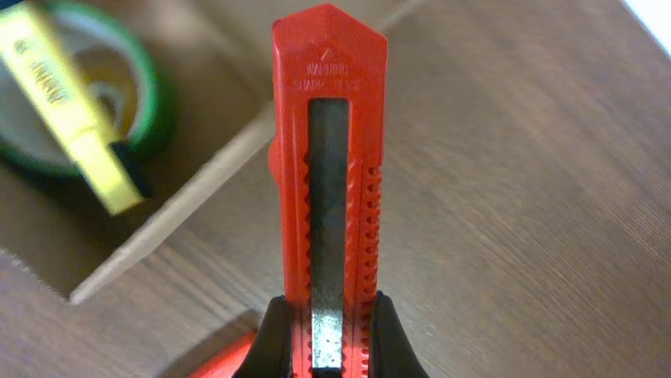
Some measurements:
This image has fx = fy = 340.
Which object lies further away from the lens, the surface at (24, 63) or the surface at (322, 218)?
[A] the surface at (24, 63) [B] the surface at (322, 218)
[A]
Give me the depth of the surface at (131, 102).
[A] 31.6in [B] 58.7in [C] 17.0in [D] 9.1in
[D]
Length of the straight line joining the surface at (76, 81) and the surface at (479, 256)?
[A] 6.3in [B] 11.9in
[B]
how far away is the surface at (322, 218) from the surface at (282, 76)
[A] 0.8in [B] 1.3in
[B]
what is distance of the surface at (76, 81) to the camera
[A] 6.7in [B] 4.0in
[A]
